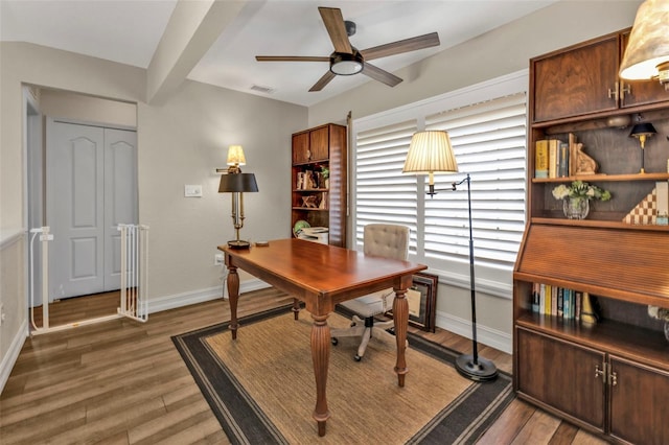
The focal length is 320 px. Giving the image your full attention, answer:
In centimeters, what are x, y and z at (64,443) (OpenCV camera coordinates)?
(-141, 115, 164)

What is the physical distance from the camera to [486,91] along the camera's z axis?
2623 millimetres

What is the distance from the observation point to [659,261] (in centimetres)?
158

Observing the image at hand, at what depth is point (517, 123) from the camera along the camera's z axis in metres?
2.46

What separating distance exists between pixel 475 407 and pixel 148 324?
9.87 feet

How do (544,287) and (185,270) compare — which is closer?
(544,287)

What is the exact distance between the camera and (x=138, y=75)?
333cm

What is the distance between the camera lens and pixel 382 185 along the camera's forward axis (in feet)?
11.6

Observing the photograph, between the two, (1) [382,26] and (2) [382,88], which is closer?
(1) [382,26]

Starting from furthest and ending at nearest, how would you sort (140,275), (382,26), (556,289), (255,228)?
1. (255,228)
2. (140,275)
3. (382,26)
4. (556,289)

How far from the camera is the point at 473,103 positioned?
2.71m

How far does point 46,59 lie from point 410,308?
4.12 m

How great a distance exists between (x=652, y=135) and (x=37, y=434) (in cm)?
381

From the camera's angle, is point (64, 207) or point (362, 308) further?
point (64, 207)

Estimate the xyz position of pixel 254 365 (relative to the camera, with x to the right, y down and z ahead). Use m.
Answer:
(-0.61, 1.08, 2.39)

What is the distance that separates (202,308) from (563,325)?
3391 mm

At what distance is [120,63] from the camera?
3.22 metres

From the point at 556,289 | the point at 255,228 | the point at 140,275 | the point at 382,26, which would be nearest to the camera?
the point at 556,289

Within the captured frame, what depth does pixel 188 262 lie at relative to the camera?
3.77 metres

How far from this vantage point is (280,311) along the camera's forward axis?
3479mm

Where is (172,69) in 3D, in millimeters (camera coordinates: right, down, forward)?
(-1260, -1195, 2461)

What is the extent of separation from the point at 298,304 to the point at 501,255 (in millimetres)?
2022

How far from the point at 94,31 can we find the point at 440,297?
3813 millimetres
